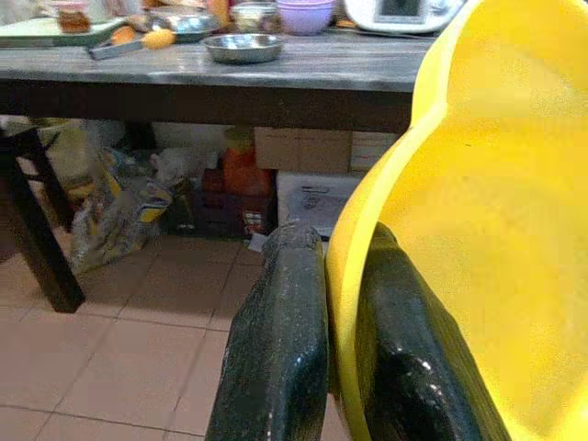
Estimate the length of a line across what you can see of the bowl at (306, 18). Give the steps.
Actual span: about 11.8 cm
Edge pixels: (282, 19), (331, 18)
Span in pixels = sqrt((331 - 282)^2 + (19 - 18)^2) = 49 px
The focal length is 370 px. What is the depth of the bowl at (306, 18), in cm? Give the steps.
Distance = focal length * actual span / span in pixels = 370 * 11.8 / 49 = 89.1 cm
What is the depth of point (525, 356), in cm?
13.2
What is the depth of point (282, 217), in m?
1.264
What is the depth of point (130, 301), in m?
1.133
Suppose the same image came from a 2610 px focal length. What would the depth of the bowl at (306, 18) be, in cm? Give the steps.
Distance = focal length * actual span / span in pixels = 2610 * 11.8 / 49 = 628.5 cm
